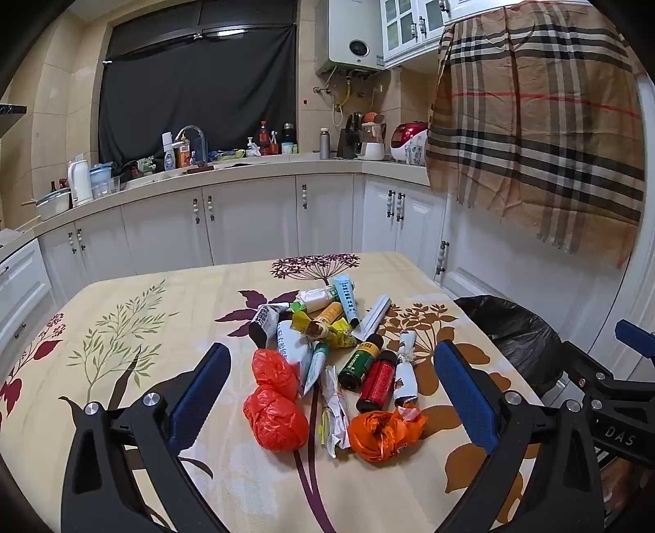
> Where along the depth axis is the surface at <208, 89>, counting from the camera, in centimeters? Tell me briefly.
It's about 119.7cm away.
> How far is the surface at <481, 355> to the surface at <159, 223>, in centimeters? Tell me briefly.
Best guess: 124.5cm.
> the surface at <195, 417> further from lens than the surface at <491, 275>
Reply YES or NO.
NO.
> Estimate how far from the lens the surface at <481, 355> is. I need it in centimeters. Tell me briefly.
Maybe 24.4cm.
> the depth at the surface at <312, 443>, in centimeters? Tell me briefly.
I'd say 17.0cm.
> How far into the scene is the surface at <159, 223>, counting from the camera, in centimeters? Tell me briefly.
I'd say 94.9cm.
